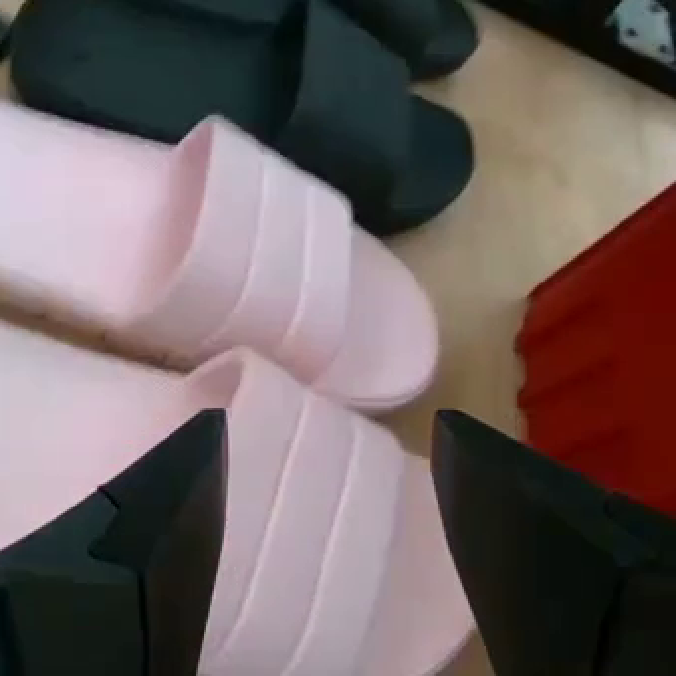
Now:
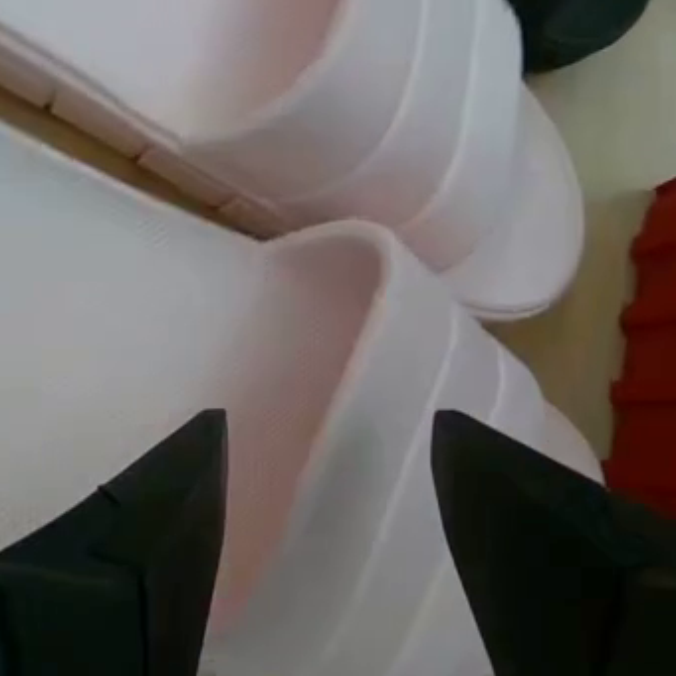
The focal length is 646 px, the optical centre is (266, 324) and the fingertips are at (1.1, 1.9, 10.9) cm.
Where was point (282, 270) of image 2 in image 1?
[201, 393]
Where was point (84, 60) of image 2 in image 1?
[59, 283]
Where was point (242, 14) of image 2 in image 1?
[153, 236]
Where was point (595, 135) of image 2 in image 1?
[463, 268]
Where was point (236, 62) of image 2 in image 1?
[152, 265]
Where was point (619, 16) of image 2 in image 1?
[454, 178]
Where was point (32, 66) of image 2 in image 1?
[30, 293]
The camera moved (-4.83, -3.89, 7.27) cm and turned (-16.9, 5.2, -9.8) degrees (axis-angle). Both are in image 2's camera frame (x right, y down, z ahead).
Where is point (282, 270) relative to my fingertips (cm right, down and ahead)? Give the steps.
Same point in image 1: (201, 393)
Lens distortion: small
Corrected for the turn = (201, 393) rotated by (16.9, -5.2, 9.8) degrees = (145, 183)
Disparity in x = 145 - 282 = -137 px
Pixels from centre = 145 - 266 = -121 px
Depth = (focal length * move right - pixels from centre * move ahead) / disparity = (646 * (-4.83) - (-121) * 7.27) / (-137) = (-3120.18 - (-879.67)) / (-137) = -2240.51 / (-137) = 16.4 cm
Right of the camera = (x - centre x) * depth / focal length = (282 - 266) * 16.4 / 646 = 0.4 cm
Down from the camera = (y - centre y) * depth / focal length = (270 - 324) * 16.4 / 646 = -1.4 cm
Offset = (right, down, depth) - fingertips = (0.4, -1.4, 16.4) - (1.1, 1.9, 10.9) = (-0.7, -3.3, 5.5) cm
Would closing now pinch that exact spot? no
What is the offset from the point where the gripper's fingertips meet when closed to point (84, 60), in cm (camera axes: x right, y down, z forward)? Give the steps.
Same point in image 1: (59, 283)
Lens distortion: small
Corrected for the turn = (59, 283) rotated by (16.9, -5.2, 9.8) degrees = (2, 32)
Disparity in x = 2 - 84 = -82 px
Pixels from centre = 2 - 266 = -264 px
Depth = (focal length * move right - pixels from centre * move ahead) / disparity = (646 * (-4.83) - (-264) * 7.27) / (-82) = (-3120.18 - (-1919.28)) / (-82) = -1200.9 / (-82) = 14.6 cm
Right of the camera = (x - centre x) * depth / focal length = (84 - 266) * 14.6 / 646 = -4.1 cm
Down from the camera = (y - centre y) * depth / focal length = (60 - 324) * 14.6 / 646 = -6.0 cm
Offset = (right, down, depth) - fingertips = (-4.1, -6.0, 14.6) - (1.1, 1.9, 10.9) = (-5.2, -7.9, 3.7) cm
Would closing now pinch that exact spot? no
